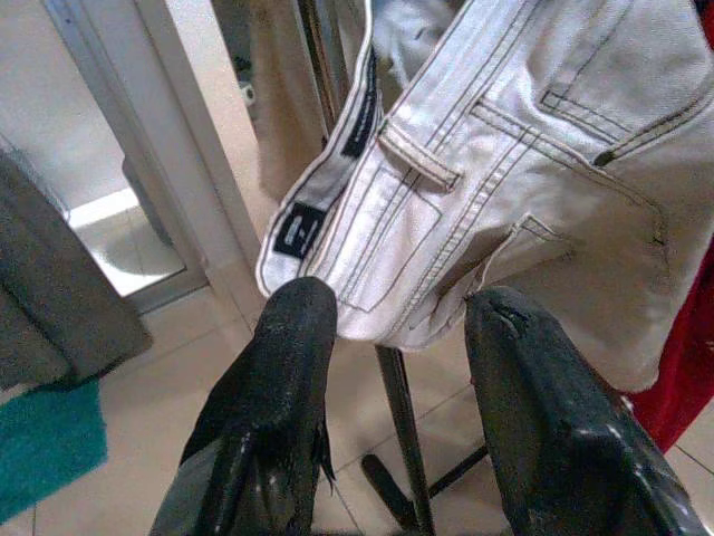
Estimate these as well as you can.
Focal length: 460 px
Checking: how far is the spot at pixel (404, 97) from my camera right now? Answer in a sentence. The camera is separated from the spot at pixel (404, 97) by 8.2 inches.
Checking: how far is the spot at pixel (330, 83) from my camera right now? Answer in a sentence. The camera is separated from the spot at pixel (330, 83) by 9.0 inches.
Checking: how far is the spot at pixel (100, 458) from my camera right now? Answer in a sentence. The camera is separated from the spot at pixel (100, 458) by 37.3 inches.
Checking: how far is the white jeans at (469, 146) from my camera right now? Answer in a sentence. The camera is separated from the white jeans at (469, 146) by 8.1 inches.
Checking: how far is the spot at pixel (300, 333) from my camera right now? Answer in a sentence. The camera is separated from the spot at pixel (300, 333) by 2.9 inches.
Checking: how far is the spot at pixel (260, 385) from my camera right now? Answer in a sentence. The camera is separated from the spot at pixel (260, 385) by 2.5 inches.
